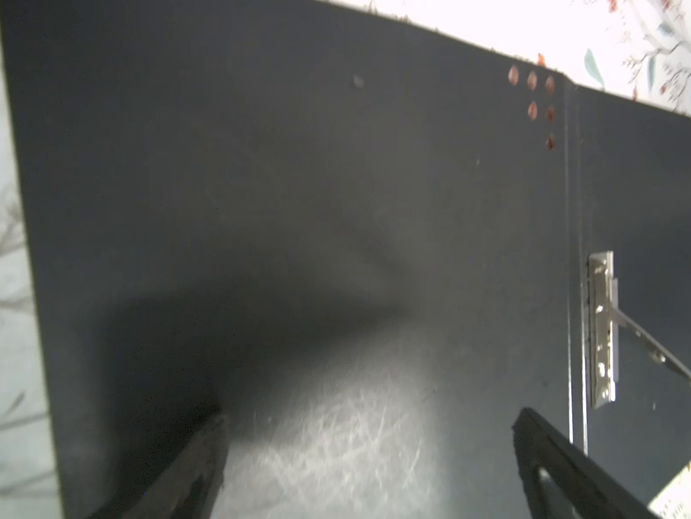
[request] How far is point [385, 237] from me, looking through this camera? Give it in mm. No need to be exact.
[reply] 129
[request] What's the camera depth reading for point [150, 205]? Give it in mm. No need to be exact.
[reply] 99
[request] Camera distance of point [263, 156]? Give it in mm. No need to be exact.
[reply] 110
